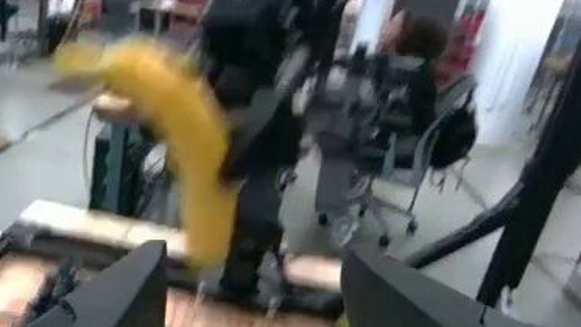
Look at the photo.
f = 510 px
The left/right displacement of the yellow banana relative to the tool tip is 2.7 centimeters left.
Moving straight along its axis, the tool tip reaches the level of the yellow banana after 21.7 centimeters.
